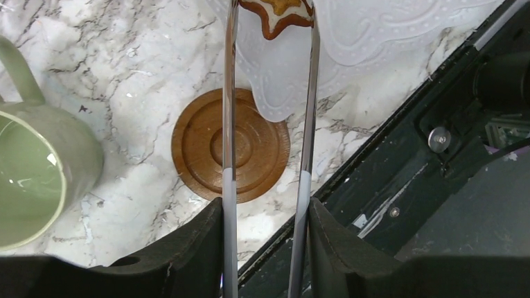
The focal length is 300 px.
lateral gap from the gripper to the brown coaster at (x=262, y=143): 0.009 meters left
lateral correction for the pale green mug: left
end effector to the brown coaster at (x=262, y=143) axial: 0.120 meters
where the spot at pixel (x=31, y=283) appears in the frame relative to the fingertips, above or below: below
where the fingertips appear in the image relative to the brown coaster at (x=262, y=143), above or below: below
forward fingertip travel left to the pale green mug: 0.089 meters
